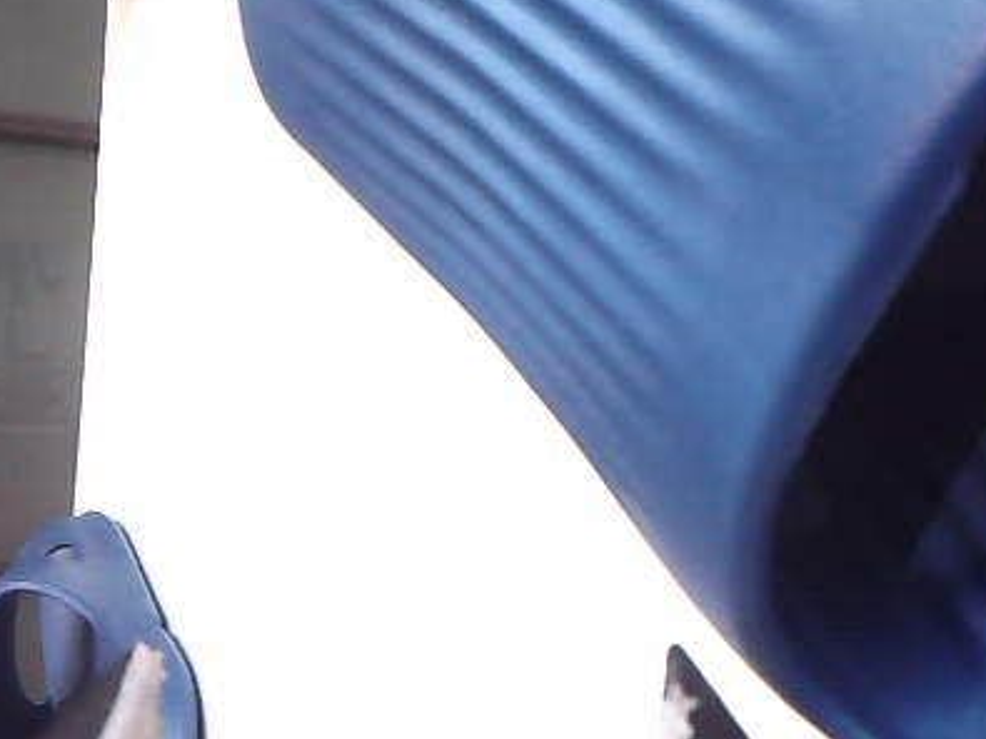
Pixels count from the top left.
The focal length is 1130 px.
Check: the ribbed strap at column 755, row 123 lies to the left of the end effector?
No.

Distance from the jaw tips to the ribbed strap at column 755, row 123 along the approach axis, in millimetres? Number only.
15

